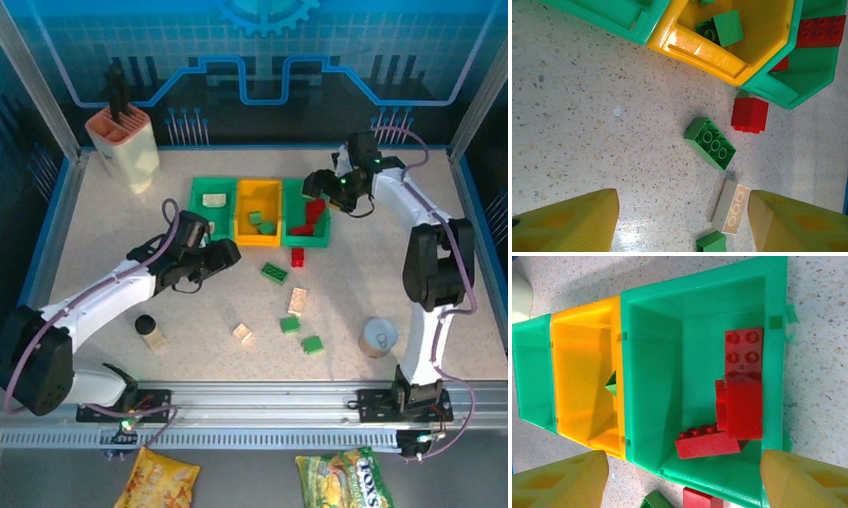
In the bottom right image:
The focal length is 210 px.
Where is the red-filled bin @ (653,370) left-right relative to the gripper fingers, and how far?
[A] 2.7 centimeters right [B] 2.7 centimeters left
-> [B] 2.7 centimeters left
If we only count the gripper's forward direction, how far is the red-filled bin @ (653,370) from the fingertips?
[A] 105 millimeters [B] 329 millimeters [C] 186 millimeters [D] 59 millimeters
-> [A] 105 millimeters
